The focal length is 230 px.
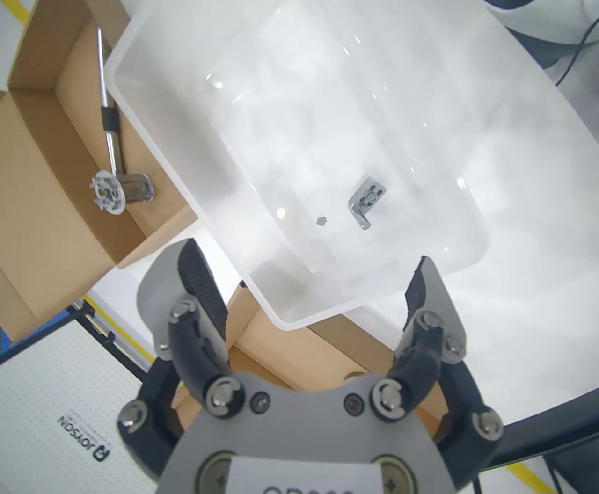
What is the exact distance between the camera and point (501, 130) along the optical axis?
0.187 meters

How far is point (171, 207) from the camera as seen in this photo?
15.07 inches

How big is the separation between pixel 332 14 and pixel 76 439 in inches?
76.37

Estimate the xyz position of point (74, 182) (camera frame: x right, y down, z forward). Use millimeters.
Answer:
(-365, -111, 352)

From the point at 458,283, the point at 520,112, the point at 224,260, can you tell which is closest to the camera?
the point at 520,112

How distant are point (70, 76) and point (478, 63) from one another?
58.3 centimetres

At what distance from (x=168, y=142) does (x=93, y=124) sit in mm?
274

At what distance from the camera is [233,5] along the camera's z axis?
0.205 meters

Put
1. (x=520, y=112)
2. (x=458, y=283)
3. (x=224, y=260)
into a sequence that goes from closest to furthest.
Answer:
(x=520, y=112) < (x=458, y=283) < (x=224, y=260)

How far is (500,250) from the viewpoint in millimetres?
225

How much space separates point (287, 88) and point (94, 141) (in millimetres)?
382

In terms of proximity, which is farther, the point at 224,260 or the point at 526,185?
the point at 224,260

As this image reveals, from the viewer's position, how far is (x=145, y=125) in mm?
212

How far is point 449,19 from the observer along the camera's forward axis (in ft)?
0.546

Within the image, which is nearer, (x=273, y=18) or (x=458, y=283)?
(x=273, y=18)

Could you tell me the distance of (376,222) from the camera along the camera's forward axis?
253 mm

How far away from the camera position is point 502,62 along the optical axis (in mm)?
167

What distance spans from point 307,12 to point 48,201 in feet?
1.496

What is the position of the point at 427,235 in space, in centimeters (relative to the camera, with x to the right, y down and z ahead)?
(14.6, -1.5, 24.1)

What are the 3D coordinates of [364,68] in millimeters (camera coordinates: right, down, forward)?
(66, -167, 199)

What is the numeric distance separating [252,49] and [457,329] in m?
0.289

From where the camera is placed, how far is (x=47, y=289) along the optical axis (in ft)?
1.234
